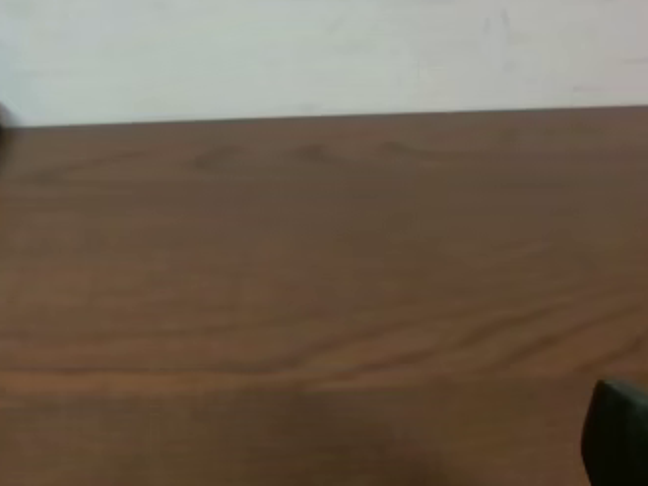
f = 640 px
Is the point at 562,309 further back in the scene than the point at 554,437? Write 1 for yes and 0 for no. 1
Is the point at 278,418 further back in the scene than the point at 406,138? Write 1 for yes and 0 for no. 0
Is the point at 284,262 further back in the scene than the point at 641,195? Write 1 for yes and 0 for no. 0
If I'm looking through this camera, how far away is the point at 627,63? Report lengths in inches. Number only. 25.2
How far are the point at 554,437 and the point at 284,262 from each other? Report lengths in inches. Number only. 7.1
